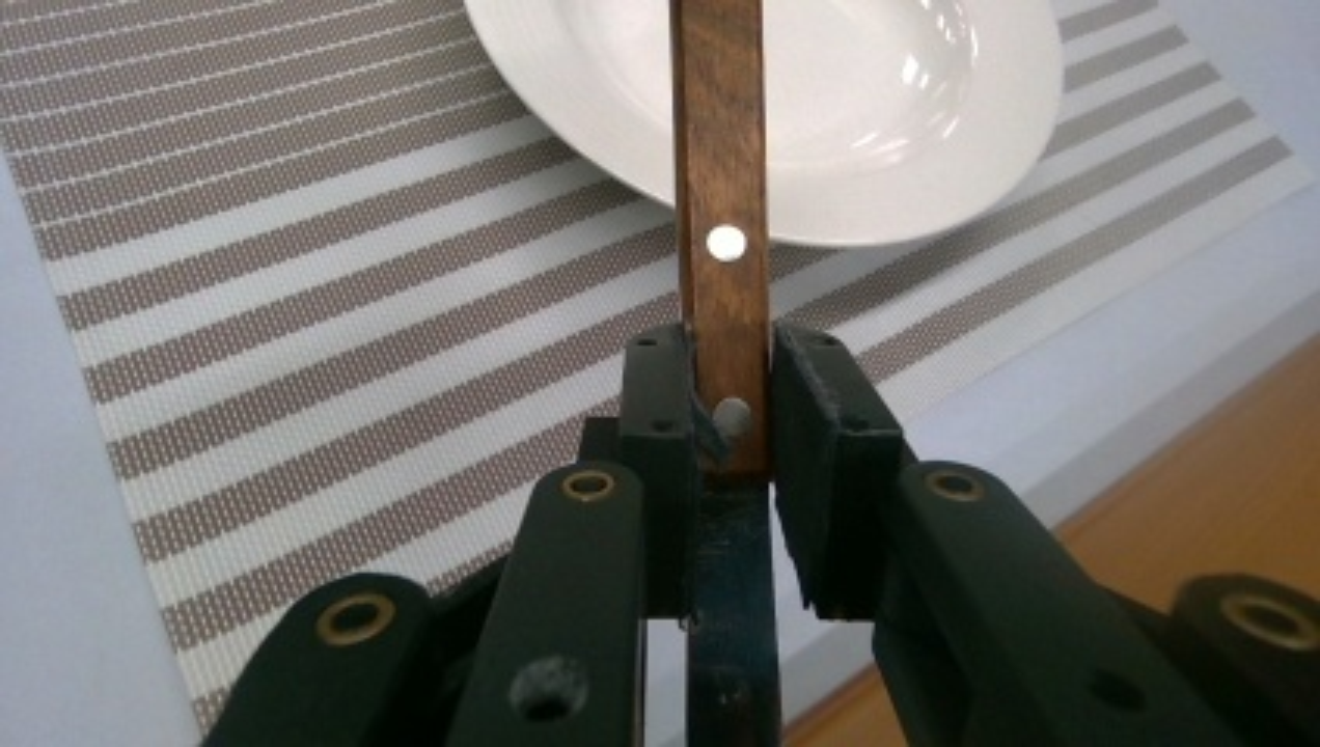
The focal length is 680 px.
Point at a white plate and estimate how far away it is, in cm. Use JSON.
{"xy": [913, 85], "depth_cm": 25.0}
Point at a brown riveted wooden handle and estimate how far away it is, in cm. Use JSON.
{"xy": [726, 356], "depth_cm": 9.7}
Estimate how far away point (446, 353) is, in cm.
19.5
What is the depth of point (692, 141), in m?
0.102
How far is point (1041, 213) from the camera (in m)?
0.257
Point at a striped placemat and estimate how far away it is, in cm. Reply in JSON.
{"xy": [359, 278], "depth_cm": 19.8}
